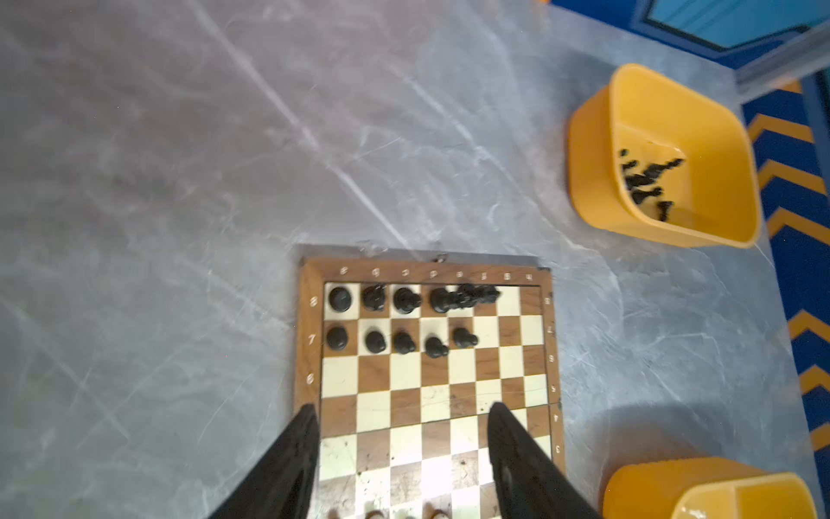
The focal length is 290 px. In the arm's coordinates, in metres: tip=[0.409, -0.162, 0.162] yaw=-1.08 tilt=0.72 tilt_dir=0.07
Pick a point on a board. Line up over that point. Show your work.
Board: at (309, 355)
Spot straight below the gripper: (342, 360)
Error right in the picture ≈ -0.023 m
Error up in the picture ≈ 0.004 m
Picture right, in the arm's axes = (cos(yaw), sin(yaw)) = (cos(-1.08), sin(-1.08)) = (0.471, -0.882)
Picture up, in the arm's axes = (-sin(yaw), cos(yaw)) = (0.882, 0.471)
Move = error right × picture right + error up × picture up = -0.023 × (0.471, -0.882) + 0.004 × (0.882, 0.471) = (-0.007, 0.022) m
New position = tip + move = (0.409, -0.162) + (-0.007, 0.022) = (0.402, -0.140) m
Length of the move = √((-0.007)² + 0.022²) = 0.023 m
Already lined up (within 0.02 m)? 0.023 ≥ 0.02, so no
